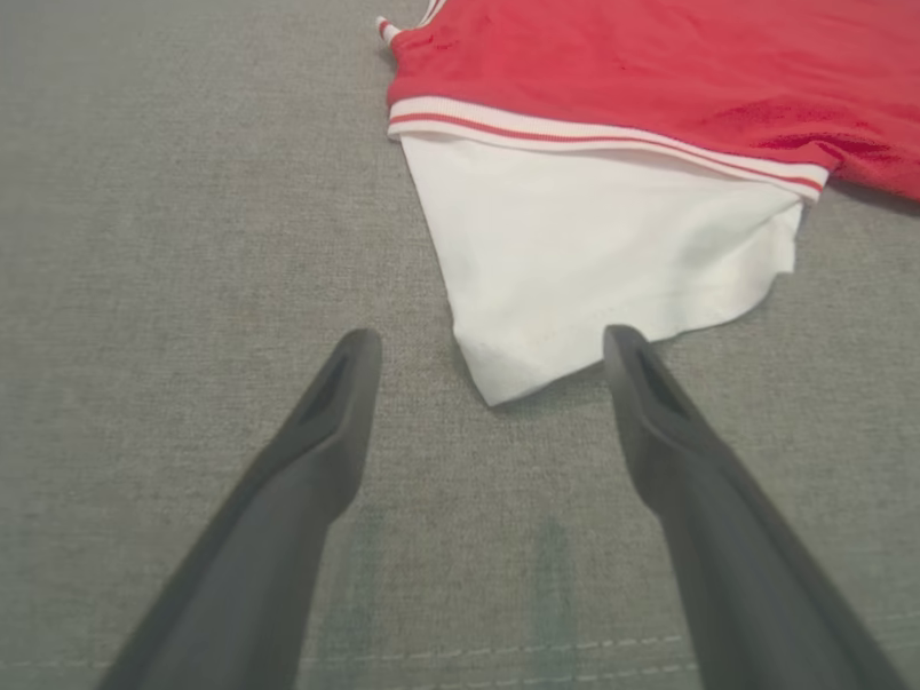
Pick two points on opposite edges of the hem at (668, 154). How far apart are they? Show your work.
Physical span ≈ 16.0 cm
Edges: (391, 114), (826, 178)
Apparent span = √((826 − 391)² + (178 − 114)²) = 440 px
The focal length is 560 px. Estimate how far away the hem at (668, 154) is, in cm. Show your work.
Distance from the camera = focal length × physical span / apparent span = 560 × 16.0 / 440 = 20.4 cm
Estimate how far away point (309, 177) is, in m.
0.196
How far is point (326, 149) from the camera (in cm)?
20.6
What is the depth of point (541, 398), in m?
0.157
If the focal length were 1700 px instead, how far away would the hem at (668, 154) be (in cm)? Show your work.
Distance from the camera = focal length × physical span / apparent span = 1700 × 16.0 / 440 = 61.8 cm
